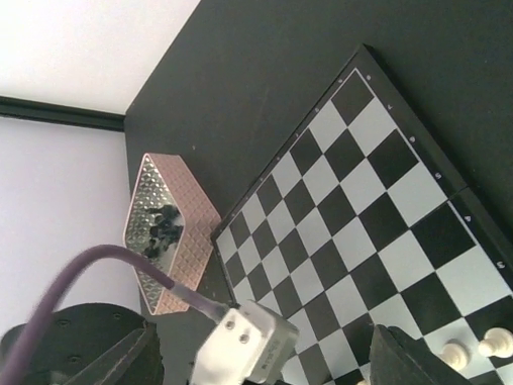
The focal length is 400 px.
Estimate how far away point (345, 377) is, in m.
0.308
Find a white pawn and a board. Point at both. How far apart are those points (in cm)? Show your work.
White pawn: at (499, 344), depth ≈ 21.1 cm
Board: at (361, 229), depth ≈ 29.9 cm
Difference in the image plane ≈ 7.7 cm
Depth difference = 29.9 - 21.1 = 8.8 cm
Total distance = √(difference in the image plane² + depth difference²) = √(7.7² + 8.8²) = 11.7 cm
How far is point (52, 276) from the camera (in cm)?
71.5
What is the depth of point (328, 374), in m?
0.323
